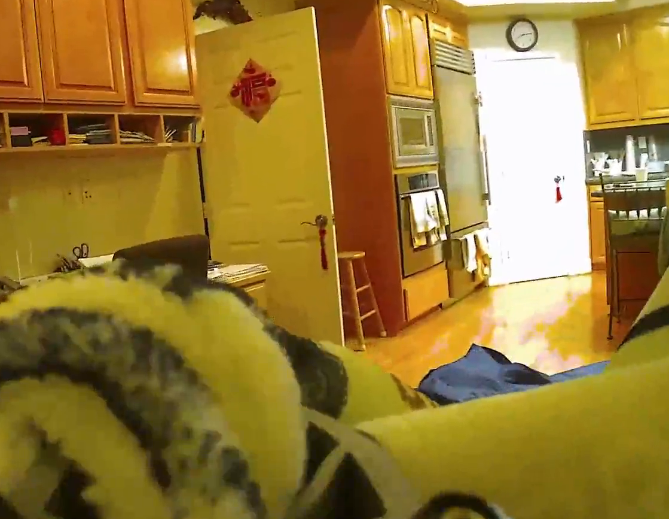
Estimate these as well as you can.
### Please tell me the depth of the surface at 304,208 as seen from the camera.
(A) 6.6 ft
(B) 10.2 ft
B

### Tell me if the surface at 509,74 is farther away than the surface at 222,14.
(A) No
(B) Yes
B

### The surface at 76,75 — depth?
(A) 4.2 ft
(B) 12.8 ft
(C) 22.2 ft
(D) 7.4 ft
D

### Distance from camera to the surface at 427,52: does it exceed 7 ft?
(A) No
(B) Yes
B

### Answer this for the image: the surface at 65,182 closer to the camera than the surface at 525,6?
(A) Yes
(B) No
A

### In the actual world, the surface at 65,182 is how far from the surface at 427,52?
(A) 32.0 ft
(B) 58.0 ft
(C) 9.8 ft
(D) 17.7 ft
C

